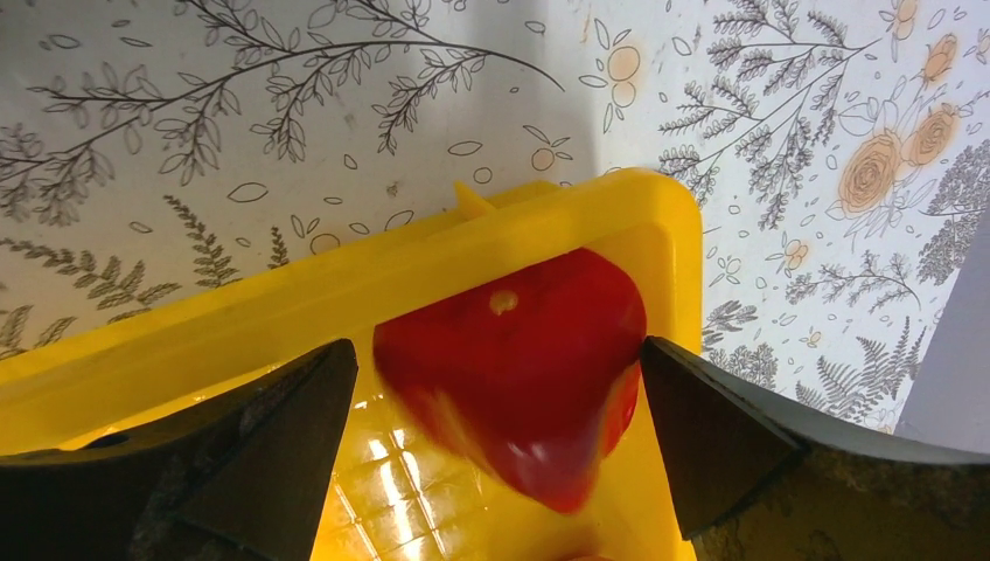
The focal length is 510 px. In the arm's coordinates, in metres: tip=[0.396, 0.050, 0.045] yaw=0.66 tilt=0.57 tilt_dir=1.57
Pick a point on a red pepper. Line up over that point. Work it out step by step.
Red pepper: at (507, 362)
Going straight down, the gripper lands at: (497, 348)
Error right in the picture ≈ -0.006 m
Error up in the picture ≈ 0.011 m, after correcting for the viewing angle (in raw pixels, the point is below the landing spot)
Picture right, in the arm's axes = (cos(yaw), sin(yaw)) = (cos(0.66), sin(0.66)) = (0.790, 0.613)
Picture up, in the arm's axes = (-sin(yaw), cos(yaw)) = (-0.613, 0.790)
Move = error right × picture right + error up × picture up = -0.006 × (0.790, 0.613) + 0.011 × (-0.613, 0.790) = (-0.011, 0.005) m
Target = tip + move = (0.396, 0.050) + (-0.011, 0.005) = (0.385, 0.055) m
Distance to move = √((-0.011)² + 0.005²) = 0.012 m
Lined up before moving (within 0.02 m)? 0.012 < 0.02, so yes
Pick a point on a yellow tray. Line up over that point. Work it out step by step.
Yellow tray: at (413, 507)
Going straight down, the gripper lands at: (497, 348)
Error right in the picture ≈ -0.024 m
Error up in the picture ≈ -0.101 m
Picture right, in the arm's axes = (cos(yaw), sin(yaw)) = (cos(0.66), sin(0.66)) = (0.790, 0.613)
Picture up, in the arm's axes = (-sin(yaw), cos(yaw)) = (-0.613, 0.790)
Move = error right × picture right + error up × picture up = -0.024 × (0.790, 0.613) + (-0.101) × (-0.613, 0.790) = (0.043, -0.095) m
Target = tip + move = (0.396, 0.050) + (0.043, -0.095) = (0.439, -0.045) m
Distance to move = √(0.043² + (-0.095)²) = 0.104 m
Lined up before moving (within 0.02 m)? 0.104 ≥ 0.02, so no
